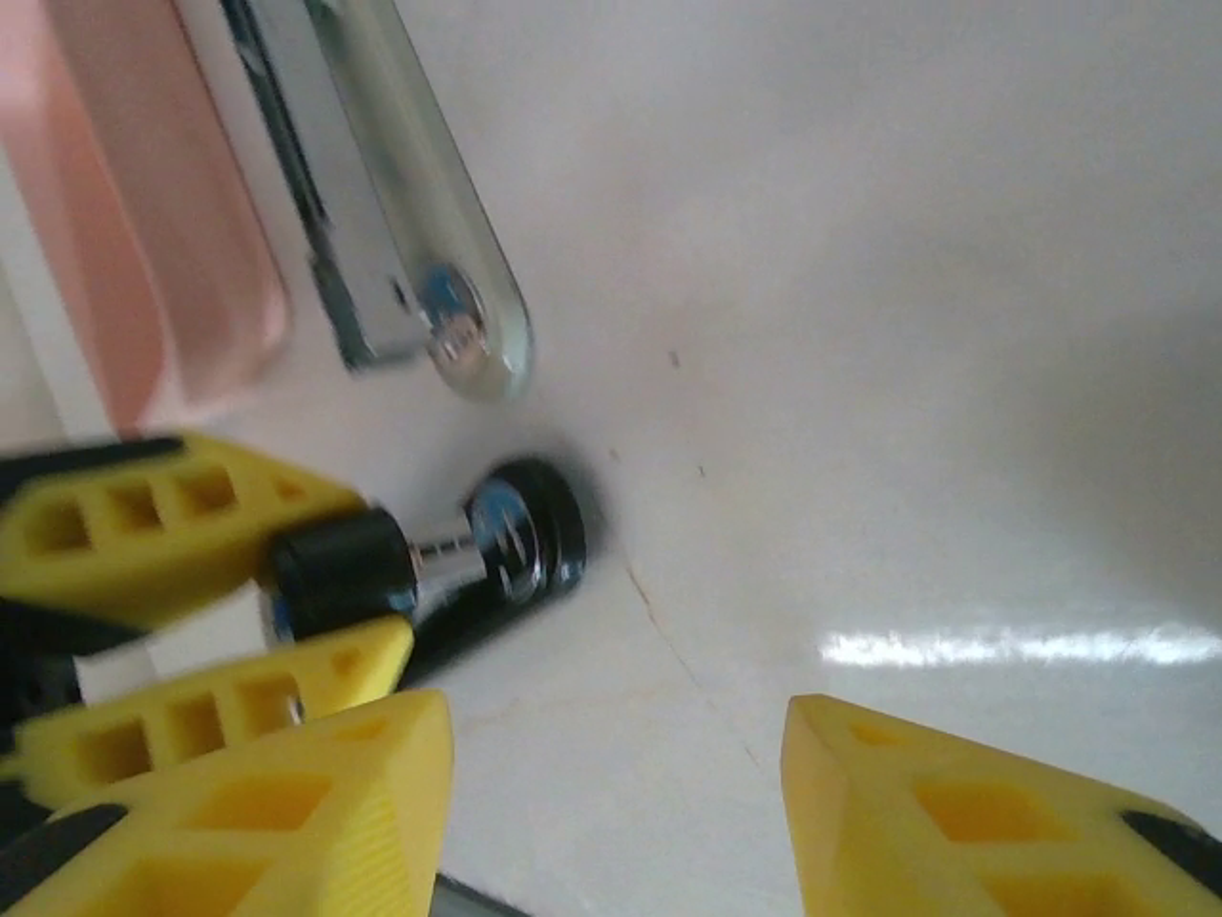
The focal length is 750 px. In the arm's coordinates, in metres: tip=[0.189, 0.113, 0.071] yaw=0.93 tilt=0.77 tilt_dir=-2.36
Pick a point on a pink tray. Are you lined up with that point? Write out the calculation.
Pink tray: at (161, 230)
Spot straight below the gripper: (852, 557)
Offset right in the image ≈ -0.224 m
Offset up in the image ≈ 0.048 m
Image right, in the arm's axes = (cos(yaw), sin(yaw)) = (cos(0.93), sin(0.93)) = (0.598, 0.802)
Image up, in the arm's axes = (-sin(yaw), cos(yaw)) = (-0.802, 0.598)
Move = offset right × image right + offset up × image up = -0.224 × (0.598, 0.802) + 0.048 × (-0.802, 0.598) = (-0.172, -0.151) m
New position = tip + move = (0.189, 0.113) + (-0.172, -0.151) = (0.017, -0.038) m
Distance to move = √((-0.172)² + (-0.151)²) = 0.229 m
Lined up (within 0.02 m)? 0.229 ≥ 0.02, so no
